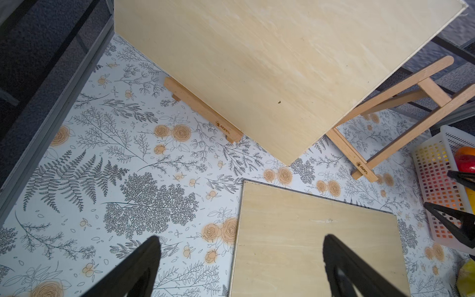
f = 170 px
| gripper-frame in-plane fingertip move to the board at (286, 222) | 10.2 cm right, 21.7 cm down |
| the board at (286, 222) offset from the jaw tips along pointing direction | 19.8 cm |
